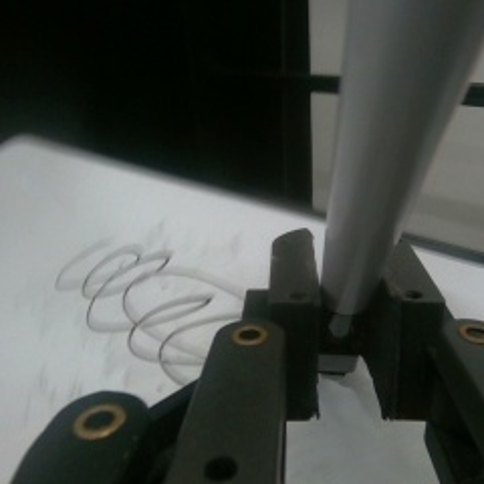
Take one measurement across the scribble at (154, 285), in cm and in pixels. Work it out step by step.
Actual size ≈ 3.3 cm
Opposite edges: (125, 332), (175, 253)
Apparent size = √((175 − 125)² + (332 − 253)²) = 93 px
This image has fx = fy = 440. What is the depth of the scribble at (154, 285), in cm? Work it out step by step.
Distance from the camera = focal length × actual size ÷ apparent size = 440 × 3.3 ÷ 93 = 15.6 cm
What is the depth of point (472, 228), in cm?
151.9
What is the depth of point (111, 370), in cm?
15.0
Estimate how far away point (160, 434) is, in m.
0.062
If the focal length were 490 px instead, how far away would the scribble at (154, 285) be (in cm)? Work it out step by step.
Distance from the camera = focal length × actual size ÷ apparent size = 490 × 3.3 ÷ 93 = 17.4 cm
